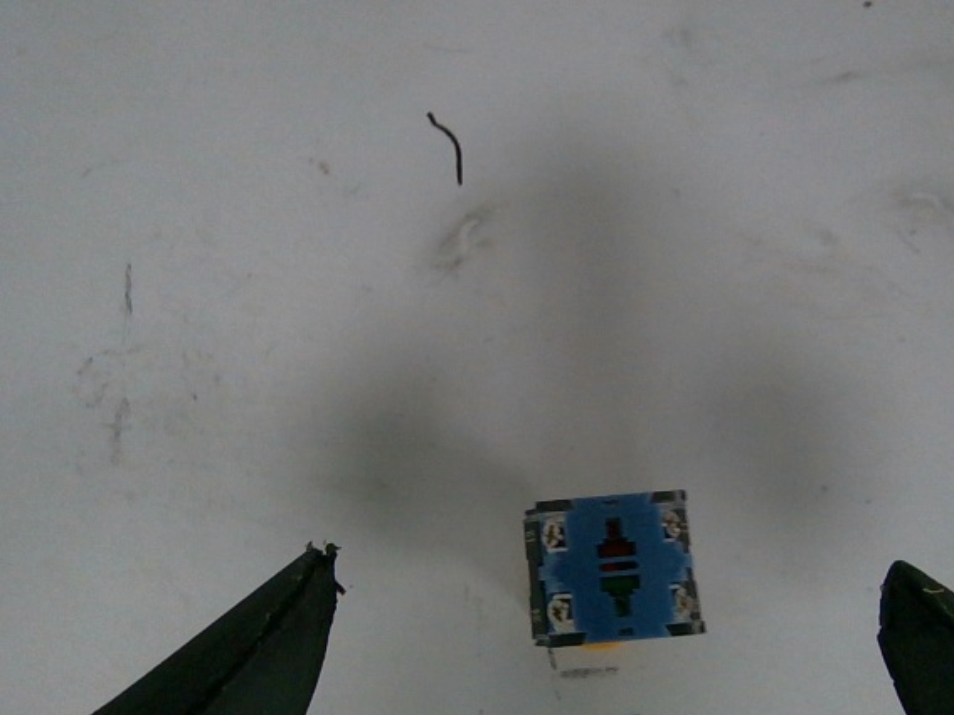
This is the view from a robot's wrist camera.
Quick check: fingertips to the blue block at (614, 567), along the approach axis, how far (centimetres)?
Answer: 2.4 cm or so.
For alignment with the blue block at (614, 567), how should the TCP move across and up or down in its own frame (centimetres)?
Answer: It's 0.6 cm right and 2.5 cm down in the gripper's frame.
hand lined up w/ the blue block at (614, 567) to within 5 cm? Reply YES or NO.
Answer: YES
